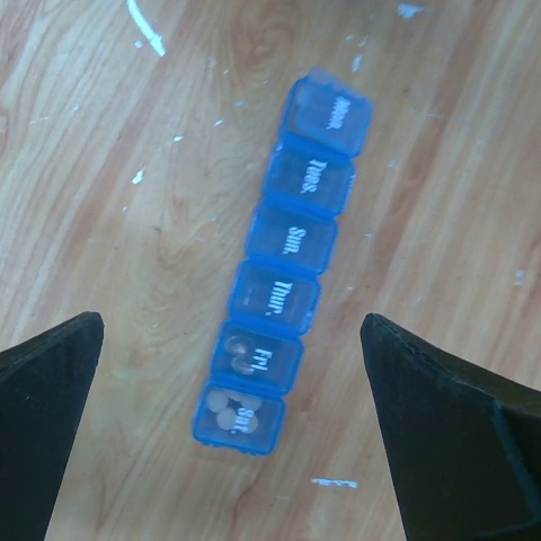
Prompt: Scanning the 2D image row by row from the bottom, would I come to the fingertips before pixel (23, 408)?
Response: No.

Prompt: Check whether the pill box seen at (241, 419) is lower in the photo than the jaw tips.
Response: Yes.

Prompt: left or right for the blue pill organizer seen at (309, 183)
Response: Right.

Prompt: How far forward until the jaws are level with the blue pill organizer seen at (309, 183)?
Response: 0.075 m.

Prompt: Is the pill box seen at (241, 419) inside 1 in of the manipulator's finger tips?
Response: No.

